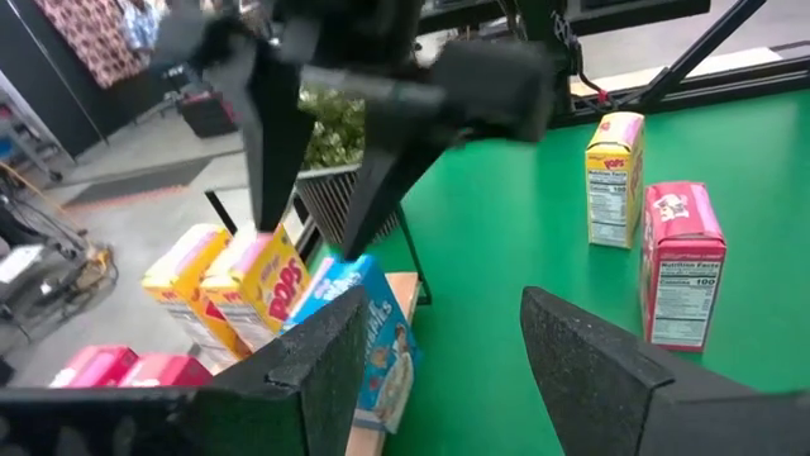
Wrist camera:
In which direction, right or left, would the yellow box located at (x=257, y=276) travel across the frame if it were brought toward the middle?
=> right
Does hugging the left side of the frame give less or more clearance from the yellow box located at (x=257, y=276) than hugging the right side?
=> less
